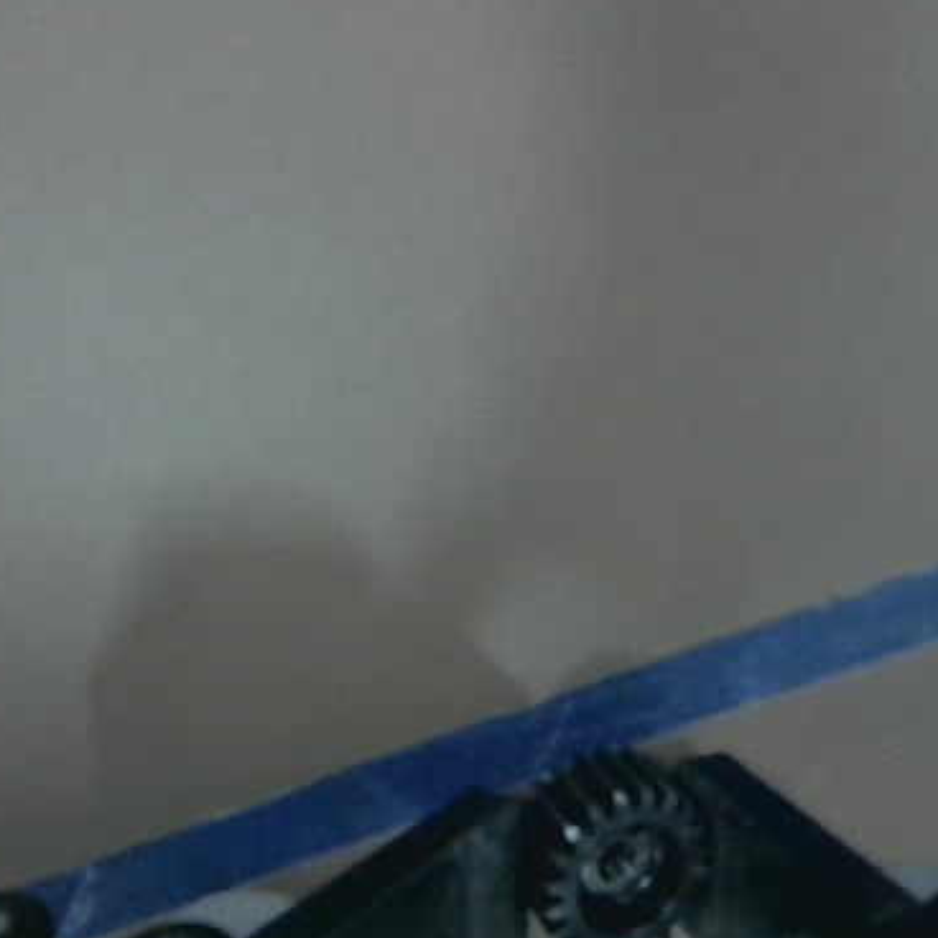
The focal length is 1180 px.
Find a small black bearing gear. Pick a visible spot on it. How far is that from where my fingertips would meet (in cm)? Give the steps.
Where the fingertips would meet: at (593, 805), depth ≈ 16.0 cm
Small black bearing gear: at (615, 834), depth ≈ 13.2 cm
Forward = object depth − fingertip depth = 13.2 − 16.0 = -2.8 cm
Right of the fingertips ≈ 0.0 cm
Down from the fingertips ≈ -0.7 cm
Distance = √(forward² + right² + down²) = √((-2.8)² + 0.0² + (-0.7)²) = 2.9 cm
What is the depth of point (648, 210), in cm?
13.3
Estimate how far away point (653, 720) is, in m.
0.147
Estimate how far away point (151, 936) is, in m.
0.102
